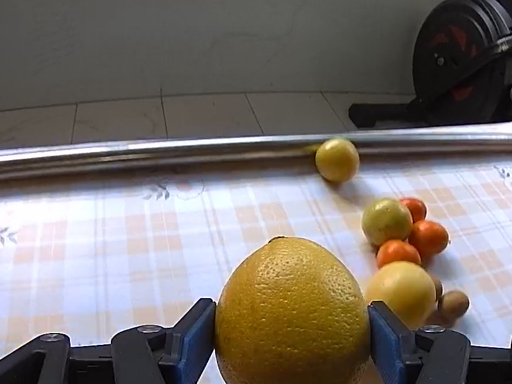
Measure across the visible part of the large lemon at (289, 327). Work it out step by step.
Physical size ≈ 4.6 cm
Edges: (214, 327), (368, 327)
Size in the image = 368 - 214 = 154 px
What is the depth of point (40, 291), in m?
0.317
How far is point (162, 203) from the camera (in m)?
0.417
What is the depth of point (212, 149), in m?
0.459
